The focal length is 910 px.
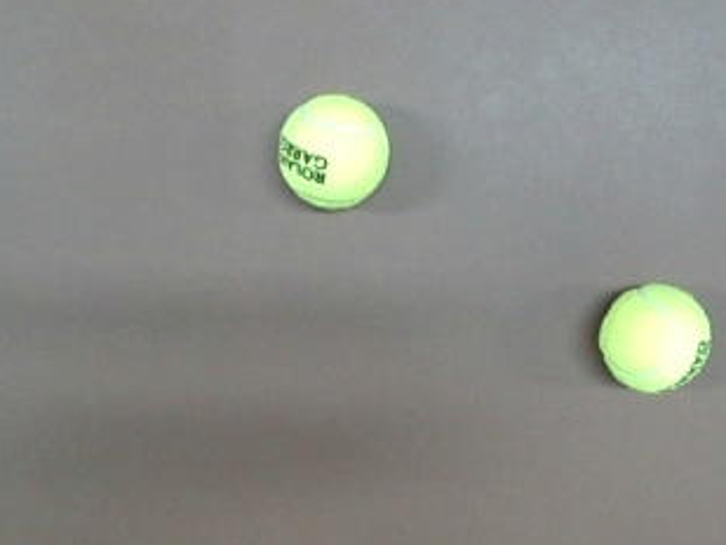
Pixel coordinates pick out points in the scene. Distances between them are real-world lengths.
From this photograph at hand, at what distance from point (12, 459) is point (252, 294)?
0.204 metres

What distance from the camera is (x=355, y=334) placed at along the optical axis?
0.609 meters

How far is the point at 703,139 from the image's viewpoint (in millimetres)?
574

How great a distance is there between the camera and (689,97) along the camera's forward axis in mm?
572

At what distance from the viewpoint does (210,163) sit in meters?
0.606

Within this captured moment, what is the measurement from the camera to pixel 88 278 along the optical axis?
2.039 feet

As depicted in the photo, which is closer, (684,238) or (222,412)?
(684,238)

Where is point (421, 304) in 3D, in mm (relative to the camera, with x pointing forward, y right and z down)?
(603, 40, 21)

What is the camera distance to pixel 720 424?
23.29 inches

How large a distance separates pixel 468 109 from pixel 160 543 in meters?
0.363

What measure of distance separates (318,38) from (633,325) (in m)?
0.269

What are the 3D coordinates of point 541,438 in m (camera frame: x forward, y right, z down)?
(0.604, 0.121, 0.112)

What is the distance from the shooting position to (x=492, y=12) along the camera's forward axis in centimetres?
57.8

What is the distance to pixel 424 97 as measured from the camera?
0.588 metres

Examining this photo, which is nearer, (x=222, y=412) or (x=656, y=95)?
(x=656, y=95)

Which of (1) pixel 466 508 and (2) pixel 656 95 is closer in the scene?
(2) pixel 656 95

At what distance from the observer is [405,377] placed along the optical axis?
1.997 ft

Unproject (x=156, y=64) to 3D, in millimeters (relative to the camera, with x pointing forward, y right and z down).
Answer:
(603, -133, -134)

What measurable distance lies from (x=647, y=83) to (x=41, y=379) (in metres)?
0.448

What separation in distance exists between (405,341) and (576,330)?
11.4 cm

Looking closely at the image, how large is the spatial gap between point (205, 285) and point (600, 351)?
0.266m
